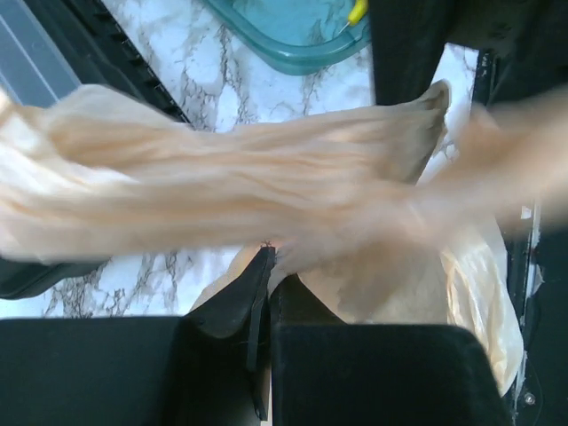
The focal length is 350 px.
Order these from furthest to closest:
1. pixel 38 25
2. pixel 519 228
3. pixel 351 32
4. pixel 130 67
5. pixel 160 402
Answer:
pixel 519 228 > pixel 351 32 > pixel 130 67 > pixel 38 25 > pixel 160 402

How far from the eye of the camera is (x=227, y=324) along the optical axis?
0.074 meters

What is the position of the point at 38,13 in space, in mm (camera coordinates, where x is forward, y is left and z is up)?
(209, 150, 123)

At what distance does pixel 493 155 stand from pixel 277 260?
0.266ft

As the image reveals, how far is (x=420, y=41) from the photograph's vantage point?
0.326 ft

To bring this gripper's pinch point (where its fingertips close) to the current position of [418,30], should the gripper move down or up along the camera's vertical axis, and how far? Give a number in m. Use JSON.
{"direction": "up", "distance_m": 0.071}

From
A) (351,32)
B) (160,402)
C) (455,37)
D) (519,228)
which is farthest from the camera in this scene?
(519,228)

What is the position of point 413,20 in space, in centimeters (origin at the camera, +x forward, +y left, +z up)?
(9.6, -3.5, 5.5)

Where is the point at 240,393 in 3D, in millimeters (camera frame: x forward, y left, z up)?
(62, 8, -32)

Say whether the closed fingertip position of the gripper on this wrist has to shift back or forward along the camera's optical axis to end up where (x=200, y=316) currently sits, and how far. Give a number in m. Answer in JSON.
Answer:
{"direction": "back", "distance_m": 0.071}

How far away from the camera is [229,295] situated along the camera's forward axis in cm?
9.4

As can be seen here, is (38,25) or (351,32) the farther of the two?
(351,32)

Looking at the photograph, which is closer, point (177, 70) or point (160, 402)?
point (160, 402)

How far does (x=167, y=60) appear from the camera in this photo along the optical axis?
1.402 ft

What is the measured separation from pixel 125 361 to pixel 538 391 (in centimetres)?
48.1

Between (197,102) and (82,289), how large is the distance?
252mm

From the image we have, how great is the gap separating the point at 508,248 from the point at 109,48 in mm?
460

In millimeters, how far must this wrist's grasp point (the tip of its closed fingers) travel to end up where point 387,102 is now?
77

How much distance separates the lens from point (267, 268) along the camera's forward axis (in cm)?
12.0

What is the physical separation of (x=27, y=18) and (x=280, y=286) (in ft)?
0.761

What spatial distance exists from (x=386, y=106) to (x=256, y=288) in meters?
0.077

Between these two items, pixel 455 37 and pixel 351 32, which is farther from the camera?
pixel 351 32

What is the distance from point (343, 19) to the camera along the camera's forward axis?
44.2 centimetres

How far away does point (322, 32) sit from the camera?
1.439ft

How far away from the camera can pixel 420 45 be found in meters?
0.100

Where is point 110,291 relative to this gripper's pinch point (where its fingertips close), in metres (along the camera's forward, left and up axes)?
(0.234, 0.189, -0.064)

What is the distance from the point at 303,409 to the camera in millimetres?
30
